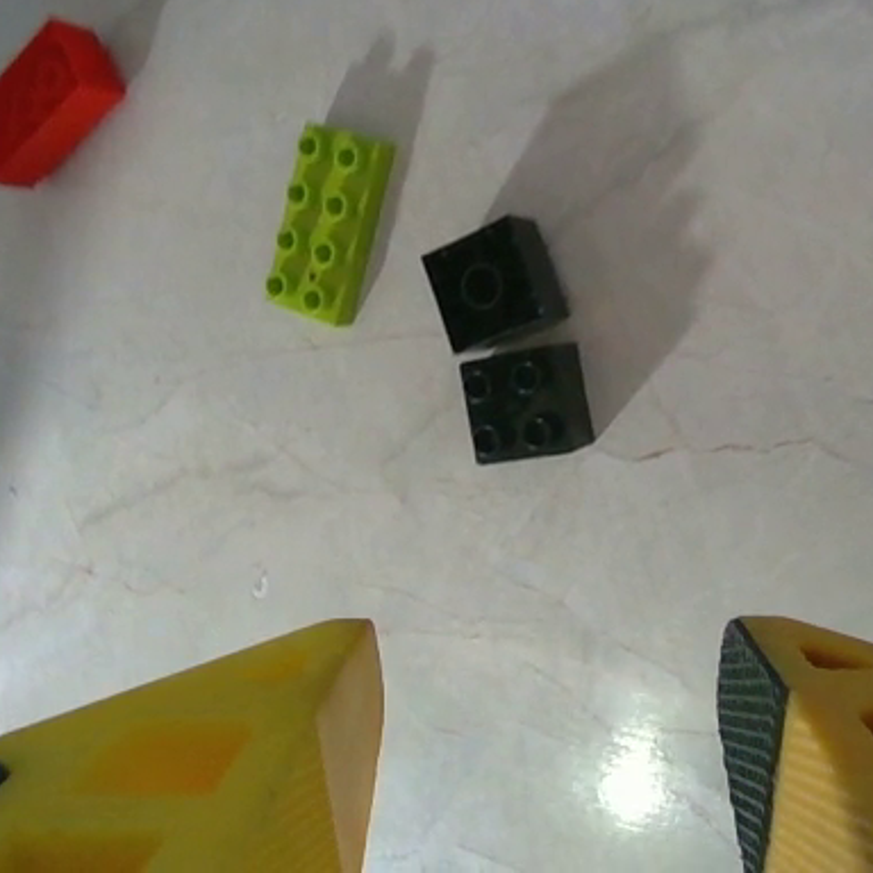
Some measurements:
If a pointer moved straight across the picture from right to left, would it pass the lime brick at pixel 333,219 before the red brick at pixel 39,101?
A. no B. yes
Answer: B. yes
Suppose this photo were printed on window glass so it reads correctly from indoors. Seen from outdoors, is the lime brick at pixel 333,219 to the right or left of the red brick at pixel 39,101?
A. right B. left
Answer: B. left
